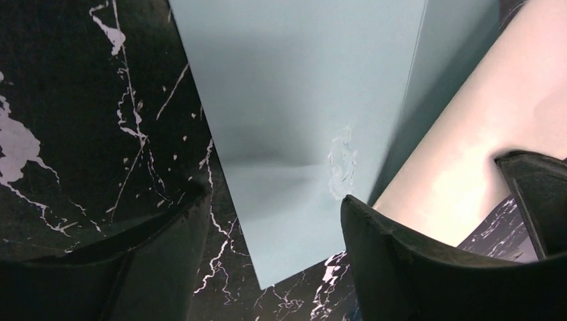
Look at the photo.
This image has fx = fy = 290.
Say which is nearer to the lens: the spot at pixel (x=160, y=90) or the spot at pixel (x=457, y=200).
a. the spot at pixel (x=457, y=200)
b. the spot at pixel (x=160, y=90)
b
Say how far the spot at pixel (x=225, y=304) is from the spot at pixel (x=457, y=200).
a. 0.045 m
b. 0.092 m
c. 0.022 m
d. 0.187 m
d
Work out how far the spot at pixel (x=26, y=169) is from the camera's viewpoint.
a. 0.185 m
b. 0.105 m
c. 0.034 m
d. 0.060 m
b
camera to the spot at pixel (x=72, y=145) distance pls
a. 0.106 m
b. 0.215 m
a
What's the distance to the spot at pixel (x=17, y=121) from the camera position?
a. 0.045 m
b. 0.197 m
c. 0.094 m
c
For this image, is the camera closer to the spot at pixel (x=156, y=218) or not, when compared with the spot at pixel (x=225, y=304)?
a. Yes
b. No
a
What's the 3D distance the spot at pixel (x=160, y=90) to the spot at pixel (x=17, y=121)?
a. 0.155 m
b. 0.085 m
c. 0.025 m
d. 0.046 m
d
